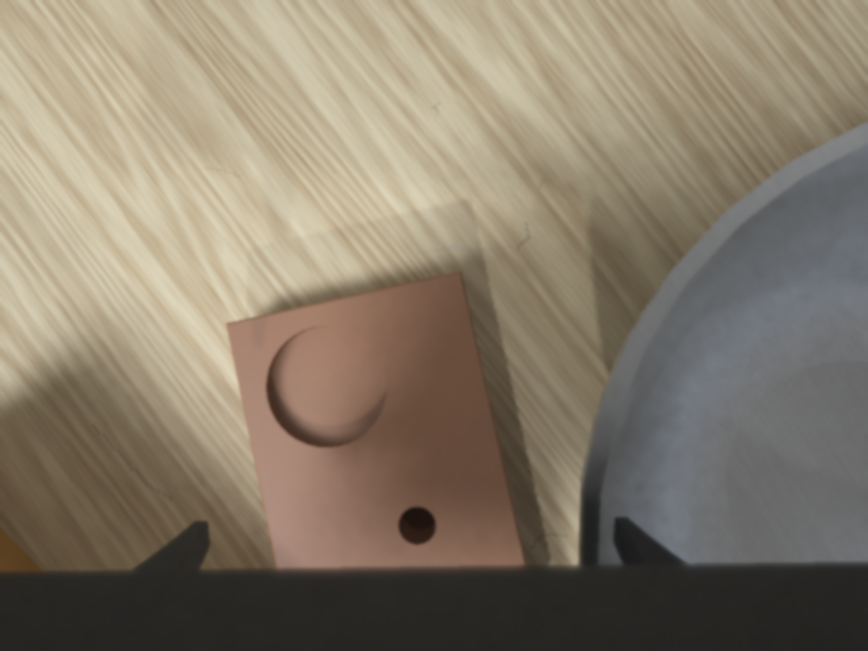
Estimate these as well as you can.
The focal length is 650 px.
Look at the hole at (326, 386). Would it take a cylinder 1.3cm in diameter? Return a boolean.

true

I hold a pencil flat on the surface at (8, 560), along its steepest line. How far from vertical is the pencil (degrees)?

0°

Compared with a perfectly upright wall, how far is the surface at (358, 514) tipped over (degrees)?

90°

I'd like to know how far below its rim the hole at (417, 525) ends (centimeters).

1.2cm

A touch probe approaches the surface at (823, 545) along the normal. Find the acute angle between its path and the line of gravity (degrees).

0°

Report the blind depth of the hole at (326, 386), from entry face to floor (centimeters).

0.3cm

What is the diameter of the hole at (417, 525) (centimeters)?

0.8cm

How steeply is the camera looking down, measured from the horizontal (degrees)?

87°

